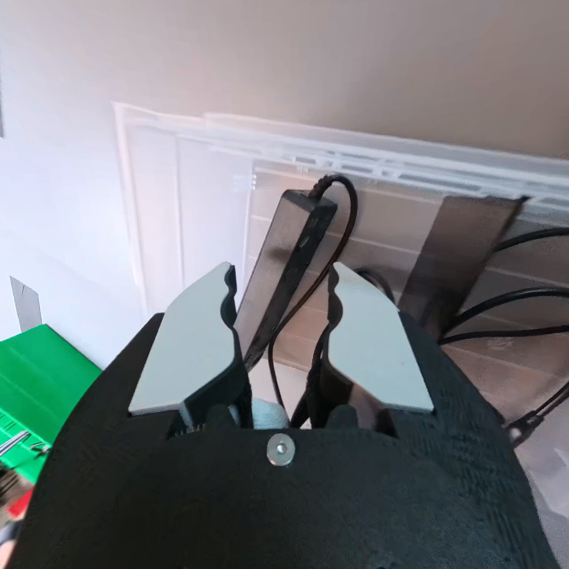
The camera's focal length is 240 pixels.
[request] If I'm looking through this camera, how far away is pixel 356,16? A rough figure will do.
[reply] Roughly 13 centimeters from the viewpoint.
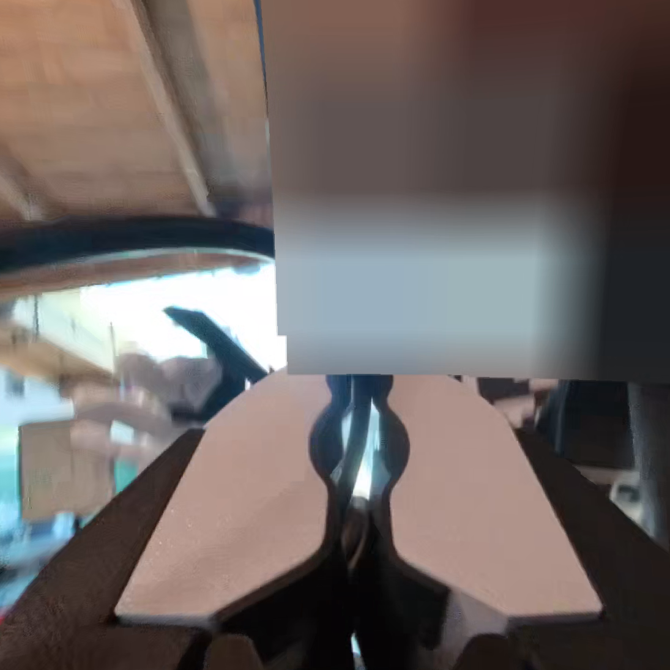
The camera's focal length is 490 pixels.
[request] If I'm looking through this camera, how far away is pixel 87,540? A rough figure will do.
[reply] Roughly 7 centimeters from the viewpoint.
